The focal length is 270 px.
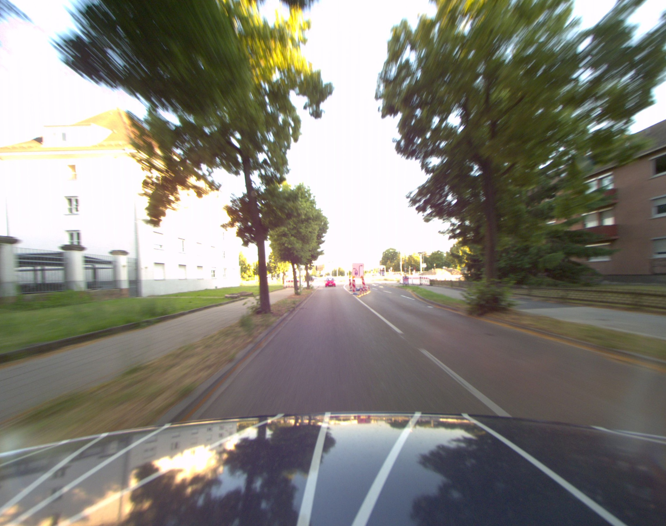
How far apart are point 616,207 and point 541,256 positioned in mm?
8700

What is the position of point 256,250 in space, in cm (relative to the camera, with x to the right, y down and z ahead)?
(-323, -50, 1114)

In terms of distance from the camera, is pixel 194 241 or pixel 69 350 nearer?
pixel 69 350

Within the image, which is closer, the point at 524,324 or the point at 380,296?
the point at 524,324

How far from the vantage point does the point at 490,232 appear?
370 inches

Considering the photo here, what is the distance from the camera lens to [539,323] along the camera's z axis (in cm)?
788

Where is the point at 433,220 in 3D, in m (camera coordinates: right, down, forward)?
(3.81, -1.59, 10.39)

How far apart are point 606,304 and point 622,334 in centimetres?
408

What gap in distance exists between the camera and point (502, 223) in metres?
11.1

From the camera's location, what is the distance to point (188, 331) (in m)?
8.18

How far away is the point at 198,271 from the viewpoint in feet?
100

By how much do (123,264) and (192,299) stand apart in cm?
598

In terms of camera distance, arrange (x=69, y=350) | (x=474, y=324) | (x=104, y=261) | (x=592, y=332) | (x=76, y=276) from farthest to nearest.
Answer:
(x=104, y=261)
(x=76, y=276)
(x=474, y=324)
(x=592, y=332)
(x=69, y=350)

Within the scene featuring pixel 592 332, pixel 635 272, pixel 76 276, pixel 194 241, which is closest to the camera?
pixel 592 332

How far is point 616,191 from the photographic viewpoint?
21245 millimetres

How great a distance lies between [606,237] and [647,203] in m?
2.94

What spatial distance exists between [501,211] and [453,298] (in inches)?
292

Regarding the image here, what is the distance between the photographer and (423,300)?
51.7 feet

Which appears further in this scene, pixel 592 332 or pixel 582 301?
pixel 582 301

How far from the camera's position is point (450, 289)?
23.3 metres

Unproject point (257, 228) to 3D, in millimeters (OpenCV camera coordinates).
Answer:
(-2882, -1278, 10177)

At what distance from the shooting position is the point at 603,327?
709 cm

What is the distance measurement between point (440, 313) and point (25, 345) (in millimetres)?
12784
